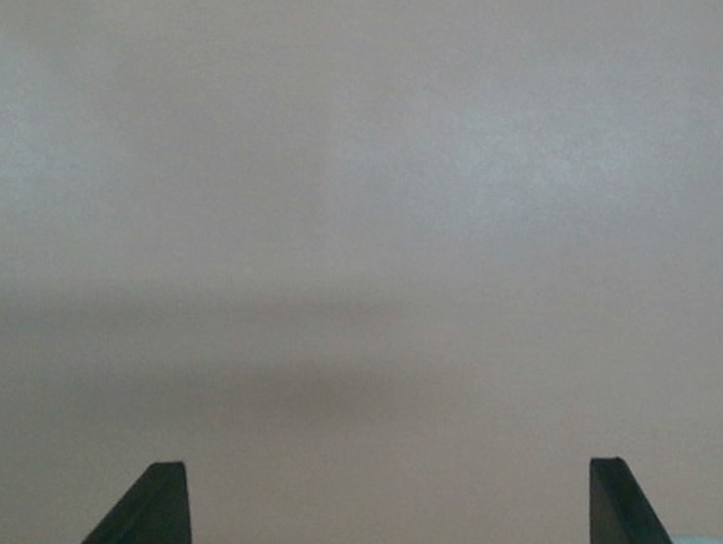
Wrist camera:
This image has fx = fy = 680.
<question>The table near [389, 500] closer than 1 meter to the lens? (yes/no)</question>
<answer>yes</answer>
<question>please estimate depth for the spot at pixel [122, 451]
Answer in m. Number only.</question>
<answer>0.678</answer>
